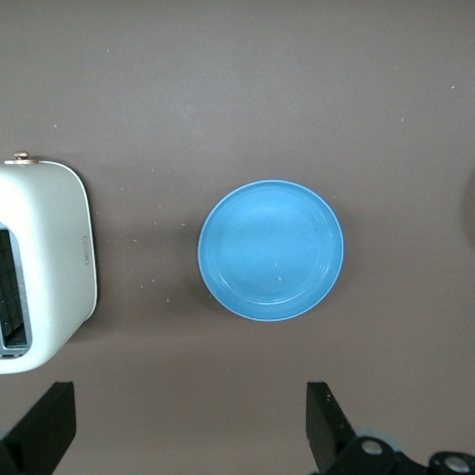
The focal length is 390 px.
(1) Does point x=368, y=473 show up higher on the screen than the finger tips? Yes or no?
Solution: No.
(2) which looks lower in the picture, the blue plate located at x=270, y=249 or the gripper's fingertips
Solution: In the picture, the gripper's fingertips appear lower than the blue plate located at x=270, y=249.
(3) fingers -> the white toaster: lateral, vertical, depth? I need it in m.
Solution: The gripper-frame move from the fingertips to the white toaster is 0.171 m left, 0.035 m up and 0.241 m forward.
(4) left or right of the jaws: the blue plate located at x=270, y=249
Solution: The blue plate is positioned to the gripper's right.
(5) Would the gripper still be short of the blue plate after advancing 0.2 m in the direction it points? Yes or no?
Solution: Yes
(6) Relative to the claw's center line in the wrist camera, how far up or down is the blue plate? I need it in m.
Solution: In the gripper's frame, the blue plate sits relative to its pointing line, up or down, at 0.016 m up.
